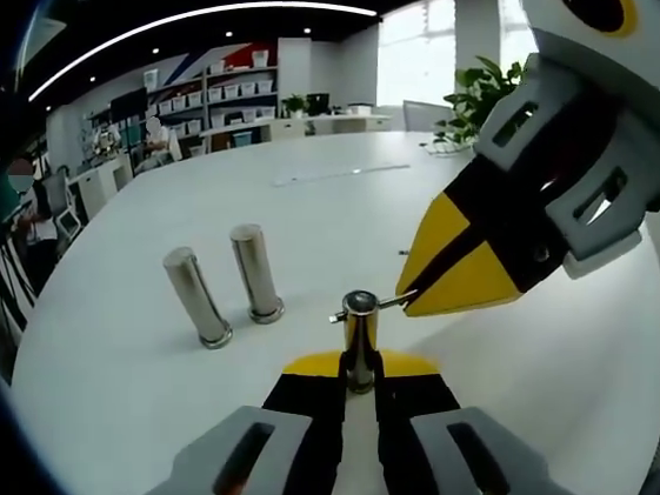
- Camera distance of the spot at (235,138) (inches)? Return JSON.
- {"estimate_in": 156.7}
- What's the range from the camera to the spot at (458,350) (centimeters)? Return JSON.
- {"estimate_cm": 13.0}
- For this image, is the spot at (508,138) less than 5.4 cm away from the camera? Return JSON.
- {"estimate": false}
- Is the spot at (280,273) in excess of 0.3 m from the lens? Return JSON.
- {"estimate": false}
